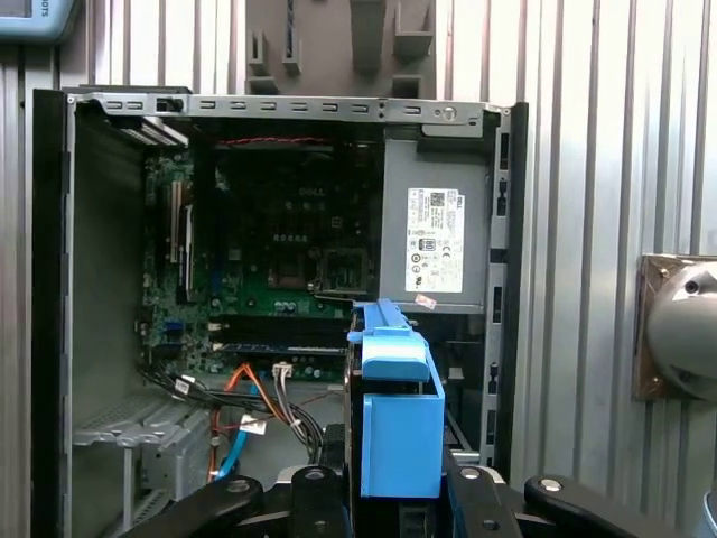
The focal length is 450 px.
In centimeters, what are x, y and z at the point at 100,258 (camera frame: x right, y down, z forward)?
(-22.6, -1.4, 39.0)

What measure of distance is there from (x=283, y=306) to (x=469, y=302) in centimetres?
21.4

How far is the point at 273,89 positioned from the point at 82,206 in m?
0.222

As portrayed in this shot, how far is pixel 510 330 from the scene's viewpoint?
1.059ft

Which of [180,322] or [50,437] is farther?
[180,322]

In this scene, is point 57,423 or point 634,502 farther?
point 634,502

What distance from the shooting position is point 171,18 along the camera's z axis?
0.491m

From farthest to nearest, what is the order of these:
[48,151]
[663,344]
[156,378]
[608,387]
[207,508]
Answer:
[608,387] > [663,344] > [156,378] > [48,151] > [207,508]

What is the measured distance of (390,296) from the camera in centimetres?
33.6

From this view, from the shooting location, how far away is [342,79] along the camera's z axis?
1.586ft

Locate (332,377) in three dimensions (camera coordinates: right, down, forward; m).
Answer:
(-0.026, 0.112, 0.483)

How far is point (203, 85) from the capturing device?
0.493m

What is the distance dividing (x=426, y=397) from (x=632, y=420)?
19.74 inches

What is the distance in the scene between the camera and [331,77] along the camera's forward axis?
19.04 inches

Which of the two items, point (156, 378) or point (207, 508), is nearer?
point (207, 508)

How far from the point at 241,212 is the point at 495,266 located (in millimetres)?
278

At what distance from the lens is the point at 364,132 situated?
347 millimetres

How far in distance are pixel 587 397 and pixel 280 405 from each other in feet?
1.118

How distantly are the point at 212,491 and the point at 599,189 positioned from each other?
51.2cm

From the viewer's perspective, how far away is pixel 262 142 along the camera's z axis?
333mm

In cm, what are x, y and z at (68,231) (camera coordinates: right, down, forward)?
(-21.4, -3.2, 32.9)

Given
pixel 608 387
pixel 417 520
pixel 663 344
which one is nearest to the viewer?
pixel 417 520

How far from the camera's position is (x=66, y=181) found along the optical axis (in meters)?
0.327
